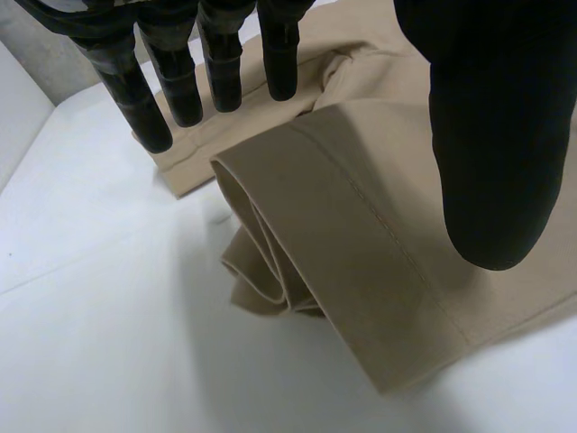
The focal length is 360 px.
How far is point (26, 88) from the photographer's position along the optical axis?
23.13 inches

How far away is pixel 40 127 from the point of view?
566 millimetres

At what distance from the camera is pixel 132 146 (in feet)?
1.415

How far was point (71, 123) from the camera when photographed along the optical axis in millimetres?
549

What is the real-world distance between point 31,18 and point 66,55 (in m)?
0.067

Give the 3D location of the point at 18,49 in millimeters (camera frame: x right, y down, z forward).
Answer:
(-467, -294, 606)

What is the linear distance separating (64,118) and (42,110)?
63 millimetres

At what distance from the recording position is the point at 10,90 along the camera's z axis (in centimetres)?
53.9

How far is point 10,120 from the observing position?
1.656ft

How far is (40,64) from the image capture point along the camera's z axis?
62.7cm

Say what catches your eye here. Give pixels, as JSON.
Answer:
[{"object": "bunched hem", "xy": [270, 271]}]

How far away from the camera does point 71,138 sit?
502 millimetres

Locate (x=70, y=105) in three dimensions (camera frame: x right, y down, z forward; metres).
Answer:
(-0.384, -0.201, 0.617)

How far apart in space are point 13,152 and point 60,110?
0.169 meters
